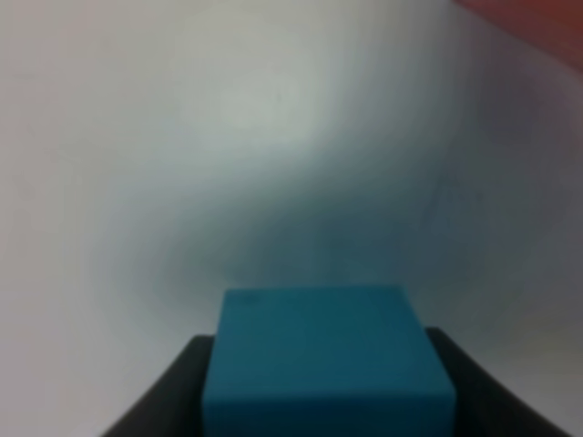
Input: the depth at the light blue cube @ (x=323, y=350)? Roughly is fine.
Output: Looks like 10cm.
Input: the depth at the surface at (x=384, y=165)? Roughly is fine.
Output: Looks like 14cm.
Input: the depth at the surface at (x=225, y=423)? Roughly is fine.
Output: Looks like 9cm.
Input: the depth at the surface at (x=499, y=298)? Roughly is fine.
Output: Looks like 15cm.
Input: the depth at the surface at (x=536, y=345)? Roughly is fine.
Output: Looks like 15cm.
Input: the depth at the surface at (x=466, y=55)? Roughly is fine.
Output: Looks like 13cm.
